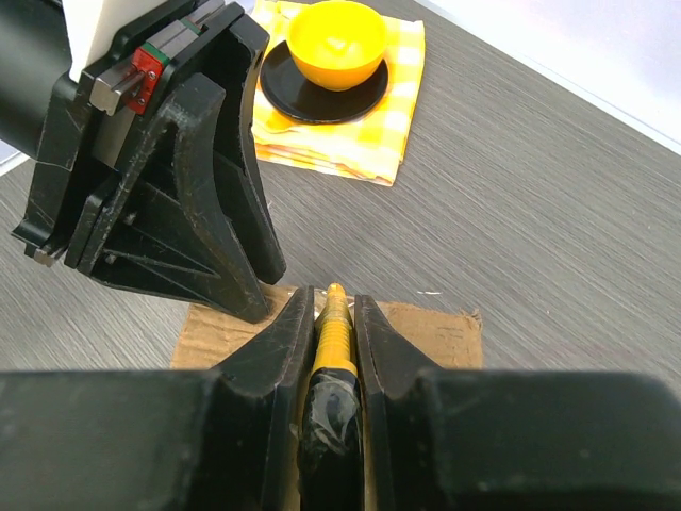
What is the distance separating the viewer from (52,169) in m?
0.127

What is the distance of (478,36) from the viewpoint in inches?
21.83

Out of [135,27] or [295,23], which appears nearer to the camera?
[135,27]

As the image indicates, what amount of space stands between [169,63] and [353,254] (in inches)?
12.19

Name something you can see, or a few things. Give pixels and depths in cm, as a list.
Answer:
- orange checkered cloth (394,117): 46.4 cm
- orange bowl (338,43): 48.1 cm

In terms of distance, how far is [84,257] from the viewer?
157 millimetres

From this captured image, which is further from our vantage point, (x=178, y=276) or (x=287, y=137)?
(x=287, y=137)

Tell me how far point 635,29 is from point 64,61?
0.552m

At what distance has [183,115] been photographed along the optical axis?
0.369 ft

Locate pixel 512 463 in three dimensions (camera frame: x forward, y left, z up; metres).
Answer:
(0.030, -0.012, -0.015)

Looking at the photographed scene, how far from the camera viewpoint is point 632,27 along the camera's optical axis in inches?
17.75

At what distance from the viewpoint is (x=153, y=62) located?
111 mm

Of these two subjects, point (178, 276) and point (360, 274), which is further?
point (360, 274)

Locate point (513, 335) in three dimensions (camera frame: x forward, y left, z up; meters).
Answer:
(0.380, -0.157, -0.074)

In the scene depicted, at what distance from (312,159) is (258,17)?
0.246 m

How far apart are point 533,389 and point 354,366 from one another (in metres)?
0.063

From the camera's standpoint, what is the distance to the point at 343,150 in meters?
0.442

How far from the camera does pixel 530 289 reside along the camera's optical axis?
0.399 m
